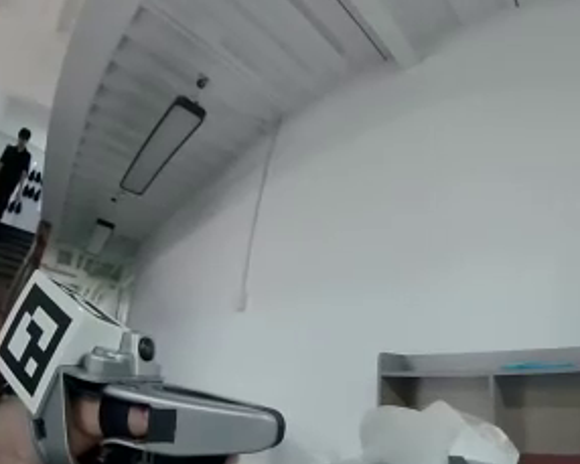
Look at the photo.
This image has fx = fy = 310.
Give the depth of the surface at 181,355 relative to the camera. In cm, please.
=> 215.1 cm
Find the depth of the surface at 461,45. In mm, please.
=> 1253 mm
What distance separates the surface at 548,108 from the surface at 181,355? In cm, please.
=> 245.7 cm
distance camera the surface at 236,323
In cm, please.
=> 167.7 cm
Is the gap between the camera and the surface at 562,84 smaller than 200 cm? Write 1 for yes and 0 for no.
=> 1
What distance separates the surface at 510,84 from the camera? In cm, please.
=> 94.8 cm
